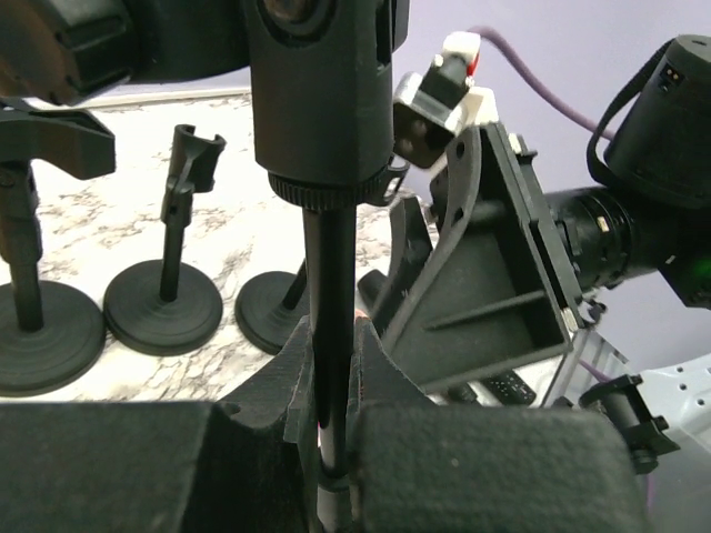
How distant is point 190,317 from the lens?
432 mm

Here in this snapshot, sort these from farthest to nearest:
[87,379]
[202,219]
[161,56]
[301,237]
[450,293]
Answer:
[301,237] > [202,219] > [87,379] > [450,293] > [161,56]

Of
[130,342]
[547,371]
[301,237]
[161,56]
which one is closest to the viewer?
[161,56]

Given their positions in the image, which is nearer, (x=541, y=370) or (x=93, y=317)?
(x=93, y=317)

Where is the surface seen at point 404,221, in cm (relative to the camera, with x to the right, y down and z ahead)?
(2.4, -2.7, 23.3)

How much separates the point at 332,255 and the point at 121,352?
386mm

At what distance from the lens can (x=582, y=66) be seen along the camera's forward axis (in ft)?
2.054

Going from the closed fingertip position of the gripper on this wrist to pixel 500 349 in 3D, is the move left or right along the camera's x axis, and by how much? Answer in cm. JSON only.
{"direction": "right", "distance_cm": 6.1}

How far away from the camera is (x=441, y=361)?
6.34 inches

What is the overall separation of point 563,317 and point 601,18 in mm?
614

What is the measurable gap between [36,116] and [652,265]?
0.340 meters

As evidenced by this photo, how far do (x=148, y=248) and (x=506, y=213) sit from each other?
42.8cm

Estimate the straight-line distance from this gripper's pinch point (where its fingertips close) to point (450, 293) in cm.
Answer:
4.8

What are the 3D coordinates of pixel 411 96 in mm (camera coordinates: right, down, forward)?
(27, -90, 223)

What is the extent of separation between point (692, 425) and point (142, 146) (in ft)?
2.336

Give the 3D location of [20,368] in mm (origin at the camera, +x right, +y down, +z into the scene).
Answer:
(-267, 76, 340)

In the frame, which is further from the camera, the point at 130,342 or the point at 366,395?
the point at 130,342

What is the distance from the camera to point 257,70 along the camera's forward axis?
2.69 inches

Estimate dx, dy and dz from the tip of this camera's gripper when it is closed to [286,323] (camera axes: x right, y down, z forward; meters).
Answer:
(-0.073, 0.038, 0.328)

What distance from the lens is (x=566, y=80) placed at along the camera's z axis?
2.113 ft

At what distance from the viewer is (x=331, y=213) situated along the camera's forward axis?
80mm

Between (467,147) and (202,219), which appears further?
(202,219)

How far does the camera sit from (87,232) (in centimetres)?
46.4

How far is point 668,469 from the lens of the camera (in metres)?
0.614

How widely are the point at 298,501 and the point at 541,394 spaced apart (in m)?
0.617

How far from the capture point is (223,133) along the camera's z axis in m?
0.687

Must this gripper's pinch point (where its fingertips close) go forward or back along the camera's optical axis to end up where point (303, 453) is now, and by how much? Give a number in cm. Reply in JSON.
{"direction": "back", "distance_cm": 7.6}
